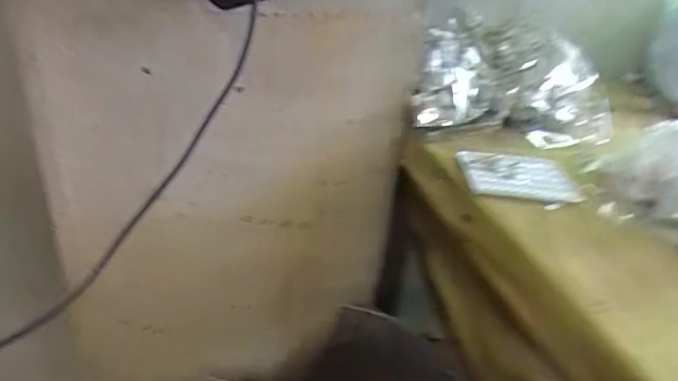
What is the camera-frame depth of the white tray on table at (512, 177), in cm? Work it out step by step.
Opposite edges: (461, 169), (576, 185)
Real span across the view ≈ 14.3 cm
Apparent span = sqrt((576 - 461)^2 + (185 - 169)^2) = 116 px
Focal length ≈ 510 px
Depth = focal length * real span / apparent span = 510 * 14.3 / 116 = 62.9 cm
